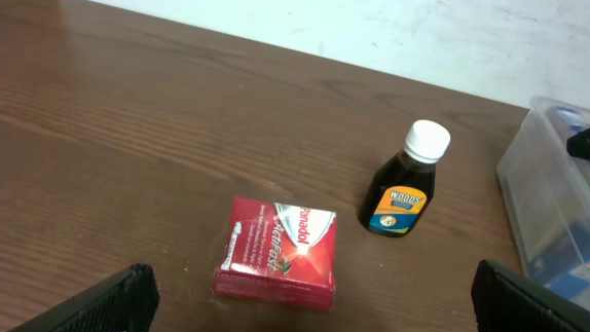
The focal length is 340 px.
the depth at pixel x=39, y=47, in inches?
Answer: 18.3
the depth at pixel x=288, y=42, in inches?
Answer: 23.3
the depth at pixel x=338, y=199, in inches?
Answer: 13.2
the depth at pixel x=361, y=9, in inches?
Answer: 20.9
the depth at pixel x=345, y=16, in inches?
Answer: 21.4
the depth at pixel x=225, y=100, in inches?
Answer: 17.4
